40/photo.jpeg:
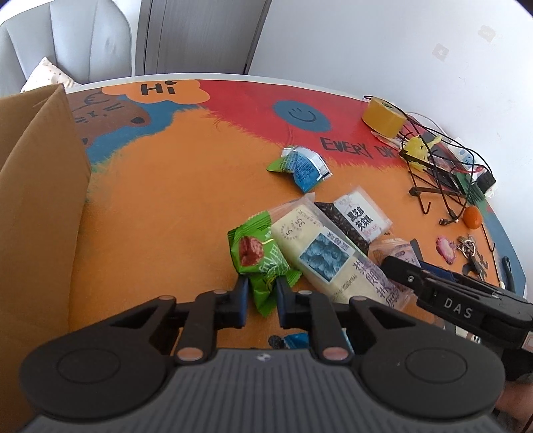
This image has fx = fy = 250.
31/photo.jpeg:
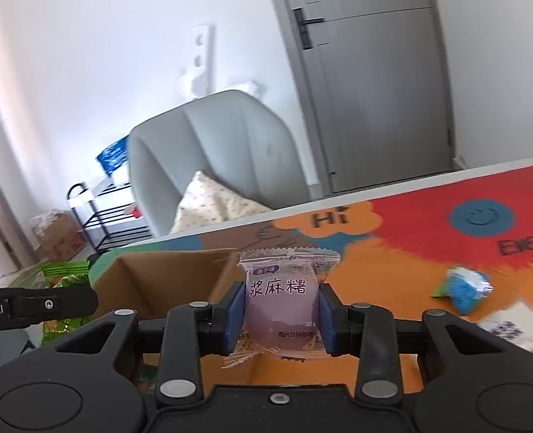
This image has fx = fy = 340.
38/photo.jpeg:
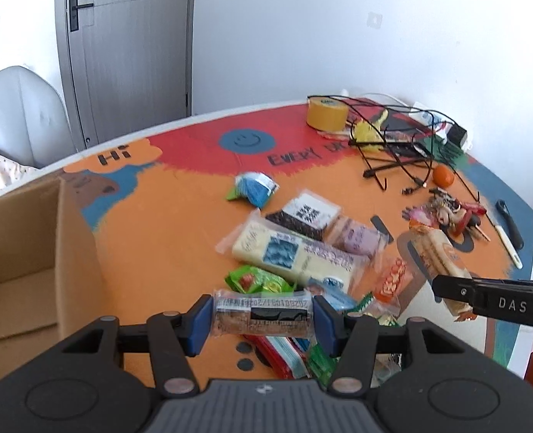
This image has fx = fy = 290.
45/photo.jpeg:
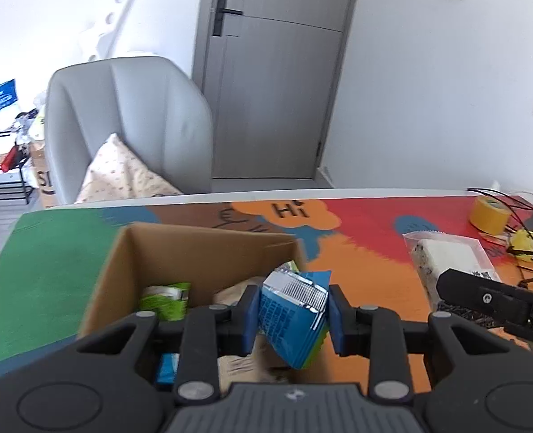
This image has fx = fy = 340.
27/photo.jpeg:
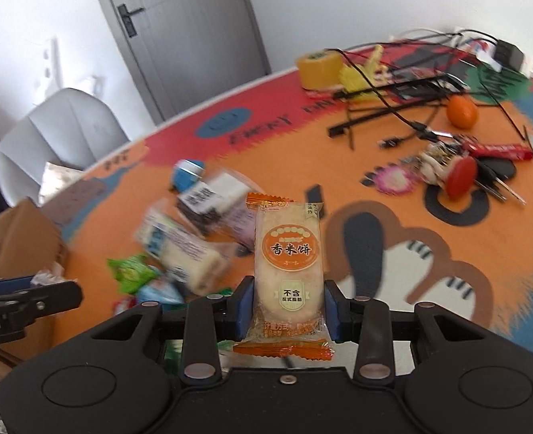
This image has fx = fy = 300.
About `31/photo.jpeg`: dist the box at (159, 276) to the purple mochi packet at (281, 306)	26.2 centimetres.
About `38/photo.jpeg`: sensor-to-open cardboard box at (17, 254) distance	20.4 centimetres.
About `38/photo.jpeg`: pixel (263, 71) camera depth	123.8 centimetres.
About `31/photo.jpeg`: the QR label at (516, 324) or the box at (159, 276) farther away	The box.
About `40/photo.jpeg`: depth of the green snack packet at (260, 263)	14.0 centimetres.
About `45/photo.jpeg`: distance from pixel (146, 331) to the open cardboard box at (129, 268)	21.7 centimetres.
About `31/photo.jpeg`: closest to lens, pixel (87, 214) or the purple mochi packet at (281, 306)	The purple mochi packet at (281, 306).
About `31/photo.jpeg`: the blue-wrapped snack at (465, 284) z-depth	29.0 centimetres.
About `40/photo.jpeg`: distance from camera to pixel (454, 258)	27.1 centimetres.
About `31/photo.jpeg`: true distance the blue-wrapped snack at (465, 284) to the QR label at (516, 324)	7.3 centimetres.
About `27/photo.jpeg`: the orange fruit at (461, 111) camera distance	28.9 centimetres.
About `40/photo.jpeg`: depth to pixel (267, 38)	140.4 centimetres.
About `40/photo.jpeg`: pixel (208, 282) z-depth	17.0 centimetres.
